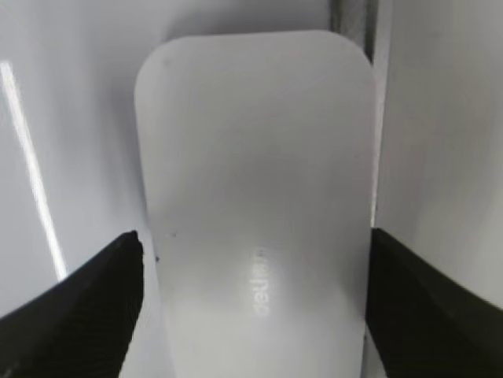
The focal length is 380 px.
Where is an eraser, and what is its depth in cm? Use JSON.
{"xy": [255, 197], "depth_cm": 10.0}
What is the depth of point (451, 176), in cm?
14.3
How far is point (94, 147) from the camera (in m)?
0.13
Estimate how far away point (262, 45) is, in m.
0.09
